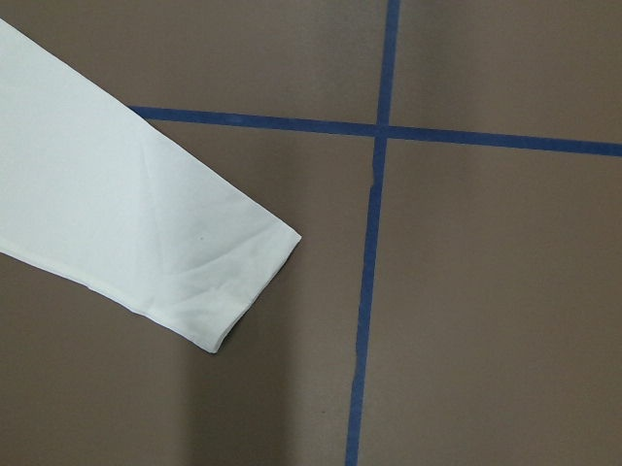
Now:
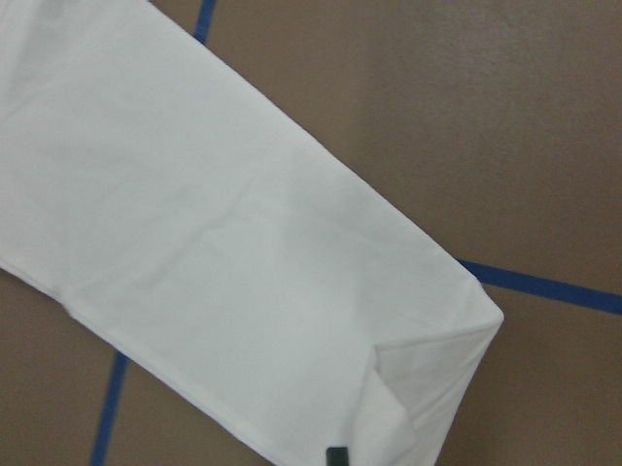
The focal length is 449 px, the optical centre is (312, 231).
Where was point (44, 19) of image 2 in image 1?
out of view
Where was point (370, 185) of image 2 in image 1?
[71, 65]
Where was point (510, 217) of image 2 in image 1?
[162, 74]
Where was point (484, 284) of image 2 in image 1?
[150, 121]
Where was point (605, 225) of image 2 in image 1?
[218, 71]
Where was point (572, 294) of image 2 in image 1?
[203, 118]
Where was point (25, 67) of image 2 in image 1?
out of view
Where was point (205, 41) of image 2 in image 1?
out of view
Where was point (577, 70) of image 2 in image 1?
out of view
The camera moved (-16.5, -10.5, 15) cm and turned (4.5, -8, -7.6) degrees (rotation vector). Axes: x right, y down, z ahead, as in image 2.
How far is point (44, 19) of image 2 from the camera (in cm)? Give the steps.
In image 1: out of view, so can't triangulate
Depth ≈ 32.4 cm
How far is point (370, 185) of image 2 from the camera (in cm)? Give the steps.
In image 1: (71, 65)
Lens distortion: small
With the camera's turn undone = (71, 65) rotated by (-4.5, 8, 7.6) degrees = (171, 88)
Parallax in x = 171 - 370 = -199 px
Pixels from centre = 171 - 312 = -141 px
Depth = (focal length · move right - pixels from centre · move ahead) / parallax = (449 · (-16.5) - (-141) · 15) / (-199) = (-7408.5 - (-2115)) / (-199) = -5293.5 / (-199) = 26.6 cm
